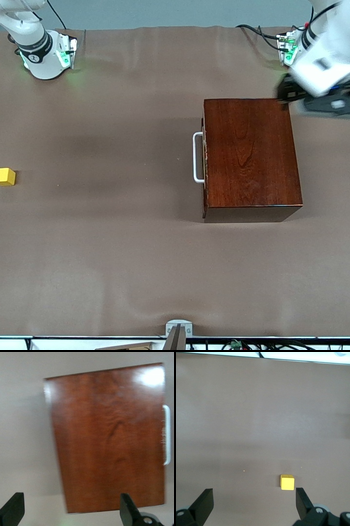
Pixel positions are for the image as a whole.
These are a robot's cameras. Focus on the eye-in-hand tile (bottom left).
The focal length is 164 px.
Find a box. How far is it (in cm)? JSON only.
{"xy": [108, 438], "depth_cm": 38.1}
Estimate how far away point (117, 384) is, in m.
0.355
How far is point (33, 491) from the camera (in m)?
0.658
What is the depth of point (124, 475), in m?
0.400
